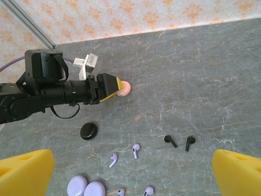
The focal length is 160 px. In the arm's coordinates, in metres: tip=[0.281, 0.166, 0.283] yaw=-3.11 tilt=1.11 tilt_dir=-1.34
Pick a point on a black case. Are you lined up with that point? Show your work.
Black case: pixel (88, 130)
Spot straight below the gripper: (185, 191)
Gap right in the picture: about -0.222 m
Gap up in the picture: about 0.147 m
Picture right, in the arm's axes = (cos(yaw), sin(yaw)) = (cos(-3.11), sin(-3.11)) = (-1.000, -0.032)
Picture up, in the arm's axes = (-sin(yaw), cos(yaw)) = (0.032, -1.000)
Move = gap right * picture right + gap up * picture up = -0.222 * (-1.000, -0.032) + 0.147 * (0.032, -1.000) = (0.227, -0.140) m
Goal = tip + move = (0.281, 0.166) + (0.227, -0.140) = (0.508, 0.026) m
Length of the move = sqrt(0.227^2 + (-0.140)^2) = 0.267 m
Lined up (within 0.02 m)? 0.267 >= 0.02, so no
